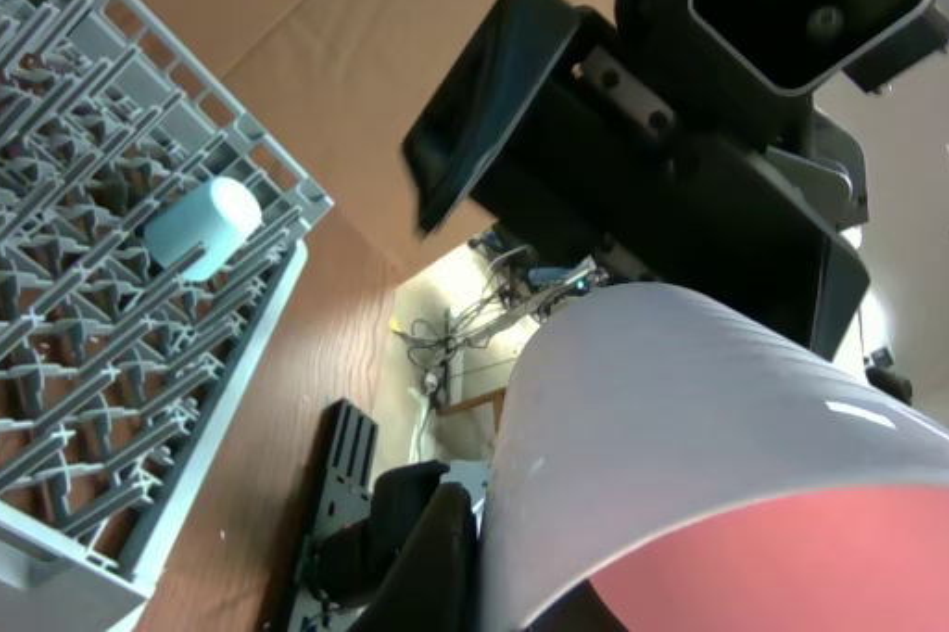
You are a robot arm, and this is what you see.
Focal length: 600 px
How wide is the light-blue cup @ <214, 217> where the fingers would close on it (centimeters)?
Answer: I'd estimate 6.3 cm.
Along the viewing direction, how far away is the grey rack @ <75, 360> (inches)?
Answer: I'd say 17.8 in.
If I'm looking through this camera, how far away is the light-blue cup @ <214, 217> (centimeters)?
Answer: About 52.8 cm.
